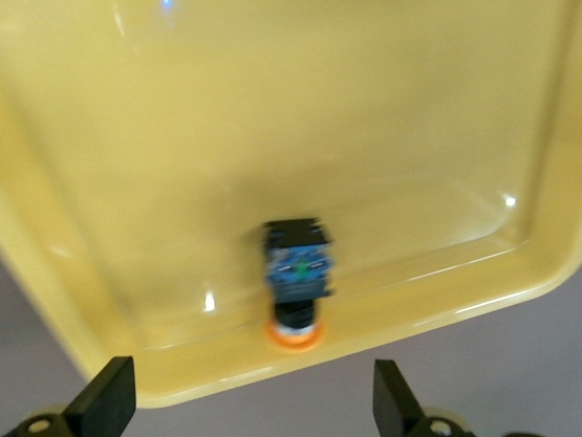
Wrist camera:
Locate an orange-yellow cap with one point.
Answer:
(x=283, y=342)
